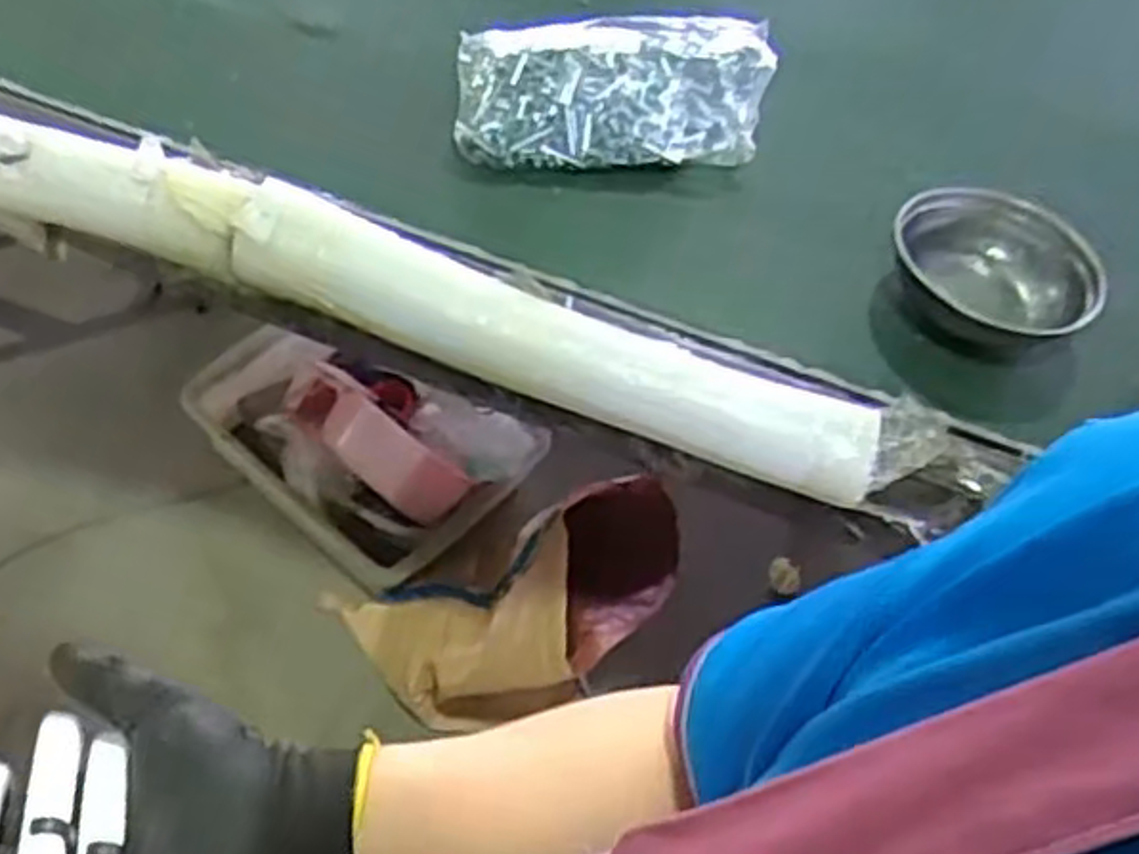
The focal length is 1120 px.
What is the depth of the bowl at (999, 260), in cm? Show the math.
Endpoints: (896, 272), (1106, 272)
Real span ≈ 16.1 cm
Span in pixels = 1106 − 896 = 210 px
Distance = focal length × real span / span in pixels = 1120 × 16.1 / 210 = 85.9 cm
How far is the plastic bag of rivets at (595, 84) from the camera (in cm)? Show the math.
Endpoints: (458, 86), (774, 77)
Real span ≈ 27.4 cm
Span in pixels = √((774 − 458)² + (86 − 77)²) = 316 px
Distance = focal length × real span / span in pixels = 1120 × 27.4 / 316 = 97.1 cm
